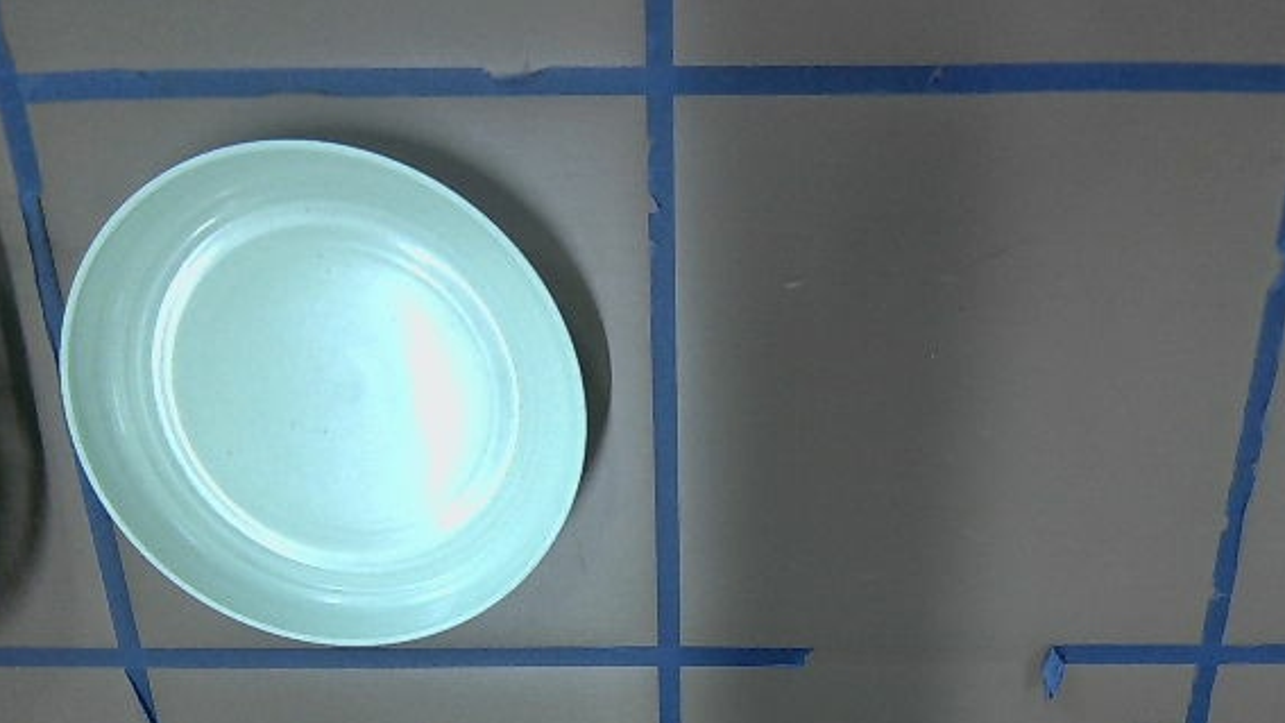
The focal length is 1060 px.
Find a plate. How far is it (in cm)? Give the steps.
Location: (325, 390)
Edges: (128, 200), (514, 586)
Apparent size = sqrt((514 - 128)^2 + (586 - 200)^2) = 546 px
Actual size ≈ 19.7 cm
Distance = focal length * actual size / apparent size = 1060 * 19.7 / 546 = 38.2 cm
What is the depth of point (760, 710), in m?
0.478
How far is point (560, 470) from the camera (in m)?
0.416
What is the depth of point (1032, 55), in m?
0.378
